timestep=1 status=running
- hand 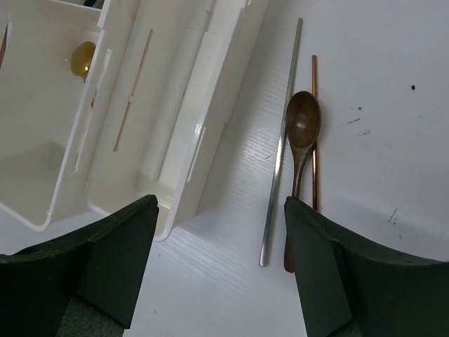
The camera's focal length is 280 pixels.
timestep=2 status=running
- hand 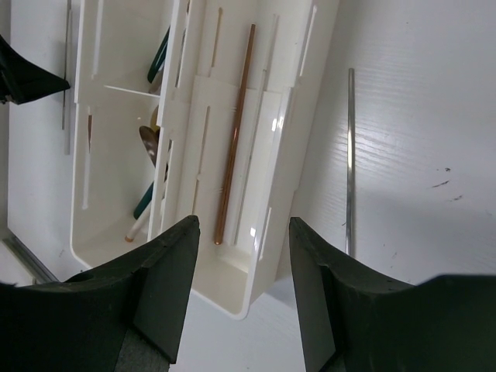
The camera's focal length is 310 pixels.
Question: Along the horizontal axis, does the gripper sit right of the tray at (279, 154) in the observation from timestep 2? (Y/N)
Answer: N

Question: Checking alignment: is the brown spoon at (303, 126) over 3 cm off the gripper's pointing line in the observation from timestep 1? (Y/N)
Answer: Y

